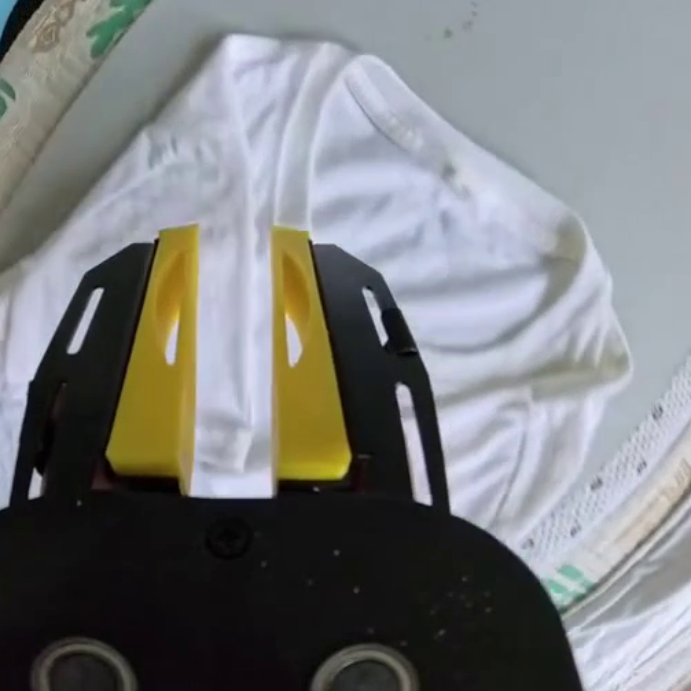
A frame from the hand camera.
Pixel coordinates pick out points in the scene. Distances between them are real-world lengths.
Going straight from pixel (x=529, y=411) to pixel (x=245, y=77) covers 24.5 cm.
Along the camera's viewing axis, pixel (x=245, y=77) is 17.0 cm out.
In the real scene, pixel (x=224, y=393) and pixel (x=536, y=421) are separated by 17.9 cm, point to point.
